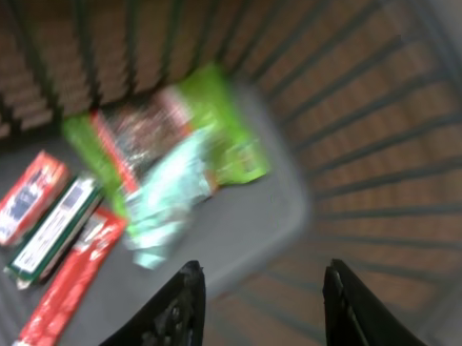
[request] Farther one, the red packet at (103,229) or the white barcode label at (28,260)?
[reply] red packet
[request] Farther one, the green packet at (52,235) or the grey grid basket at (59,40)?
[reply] green packet
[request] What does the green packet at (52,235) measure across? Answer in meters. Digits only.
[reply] 0.029
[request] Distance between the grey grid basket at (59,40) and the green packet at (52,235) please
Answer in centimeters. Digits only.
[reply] 16.2
